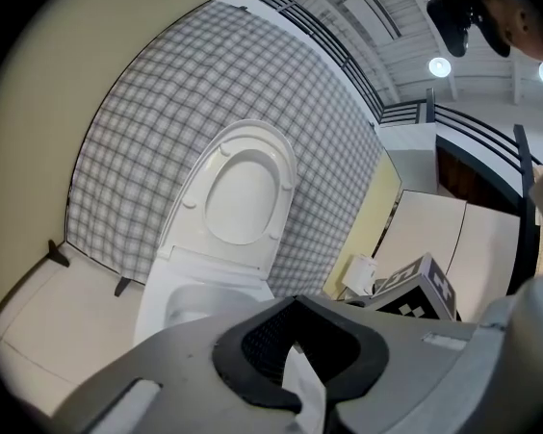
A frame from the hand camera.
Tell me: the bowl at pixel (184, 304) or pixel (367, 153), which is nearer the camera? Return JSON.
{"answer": "bowl at pixel (184, 304)"}
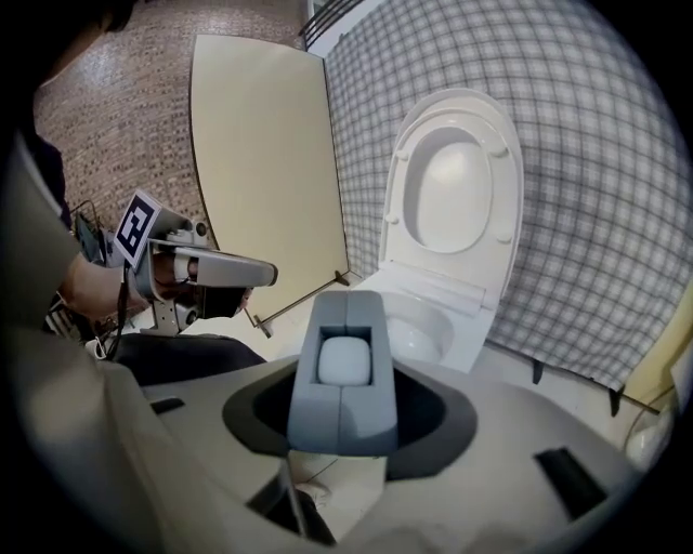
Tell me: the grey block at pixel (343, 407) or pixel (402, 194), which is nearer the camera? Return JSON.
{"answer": "grey block at pixel (343, 407)"}
